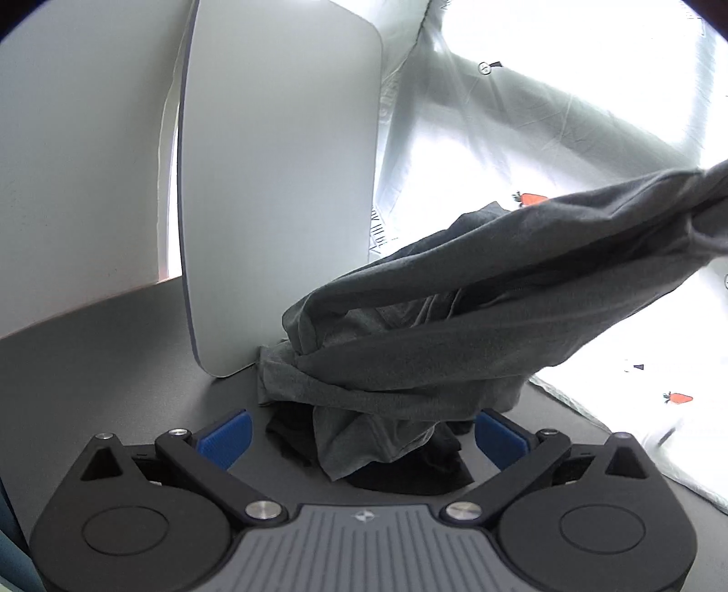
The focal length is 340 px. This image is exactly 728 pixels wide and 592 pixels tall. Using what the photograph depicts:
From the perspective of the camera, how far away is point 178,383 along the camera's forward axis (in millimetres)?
402

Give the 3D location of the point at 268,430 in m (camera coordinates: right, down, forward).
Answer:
(-0.112, 0.119, 0.384)

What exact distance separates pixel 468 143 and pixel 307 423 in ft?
1.758

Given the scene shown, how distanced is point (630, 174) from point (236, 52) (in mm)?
594

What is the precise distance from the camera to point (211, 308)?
38.1 cm

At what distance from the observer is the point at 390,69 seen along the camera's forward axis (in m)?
0.523

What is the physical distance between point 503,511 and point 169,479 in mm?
90

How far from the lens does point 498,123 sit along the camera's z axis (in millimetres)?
481

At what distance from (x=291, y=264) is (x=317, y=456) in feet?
0.869

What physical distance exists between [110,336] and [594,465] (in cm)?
58.1

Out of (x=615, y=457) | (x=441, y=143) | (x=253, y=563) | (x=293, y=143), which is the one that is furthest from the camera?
(x=441, y=143)

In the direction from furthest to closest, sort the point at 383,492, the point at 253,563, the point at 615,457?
the point at 383,492, the point at 615,457, the point at 253,563

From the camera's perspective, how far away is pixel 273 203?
404 mm

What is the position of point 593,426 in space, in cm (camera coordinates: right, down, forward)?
(45.6, 18.8, 53.6)

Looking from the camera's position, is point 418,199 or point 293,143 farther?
point 418,199

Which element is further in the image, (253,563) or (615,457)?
(615,457)

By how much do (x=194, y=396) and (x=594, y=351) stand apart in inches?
26.34

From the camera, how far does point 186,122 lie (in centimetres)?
26.4

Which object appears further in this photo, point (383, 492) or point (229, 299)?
point (229, 299)

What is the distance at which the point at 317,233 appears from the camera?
49.5 cm

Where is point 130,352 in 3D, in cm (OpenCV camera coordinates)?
(-34.2, 3.2, 41.6)

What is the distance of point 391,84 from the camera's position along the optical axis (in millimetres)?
548

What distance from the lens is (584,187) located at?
1.445 feet
